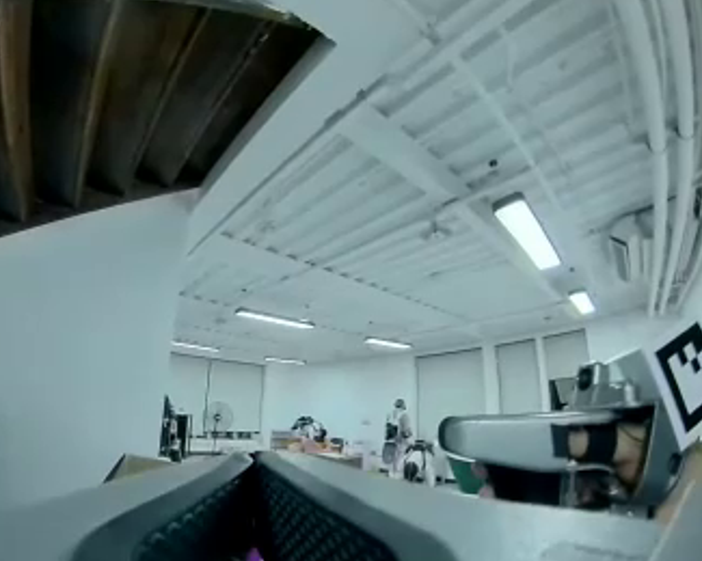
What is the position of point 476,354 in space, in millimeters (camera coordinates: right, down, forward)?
(2056, 1177, 5316)

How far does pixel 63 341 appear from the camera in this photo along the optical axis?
111.4 cm

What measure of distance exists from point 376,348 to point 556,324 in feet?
9.516

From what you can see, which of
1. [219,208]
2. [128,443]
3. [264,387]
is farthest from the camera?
[264,387]

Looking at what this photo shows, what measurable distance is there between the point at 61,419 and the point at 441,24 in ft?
7.346

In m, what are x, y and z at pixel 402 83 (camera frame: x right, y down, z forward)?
(0.224, -0.737, 1.164)

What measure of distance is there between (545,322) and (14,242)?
6112 mm

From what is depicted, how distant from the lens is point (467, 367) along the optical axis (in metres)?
5.264

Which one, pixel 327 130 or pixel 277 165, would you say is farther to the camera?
pixel 277 165

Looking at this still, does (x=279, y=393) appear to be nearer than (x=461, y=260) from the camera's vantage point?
No

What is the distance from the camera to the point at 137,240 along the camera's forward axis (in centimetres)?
151.7

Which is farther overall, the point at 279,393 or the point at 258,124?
the point at 279,393

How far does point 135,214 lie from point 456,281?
3.238 meters

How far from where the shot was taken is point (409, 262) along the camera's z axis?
3259 mm

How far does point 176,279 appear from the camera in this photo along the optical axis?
167.2 centimetres

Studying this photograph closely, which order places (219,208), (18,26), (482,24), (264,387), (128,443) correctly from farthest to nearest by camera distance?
(264,387) → (219,208) → (128,443) → (482,24) → (18,26)

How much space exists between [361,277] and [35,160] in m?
3.003

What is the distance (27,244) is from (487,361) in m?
5.735

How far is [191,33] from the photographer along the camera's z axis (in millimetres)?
780

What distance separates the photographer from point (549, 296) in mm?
4152

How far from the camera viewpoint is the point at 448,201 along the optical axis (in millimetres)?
2126

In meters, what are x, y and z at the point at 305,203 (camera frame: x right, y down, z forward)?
(-0.317, -0.565, 2.351)

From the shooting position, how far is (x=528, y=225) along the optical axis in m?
2.063
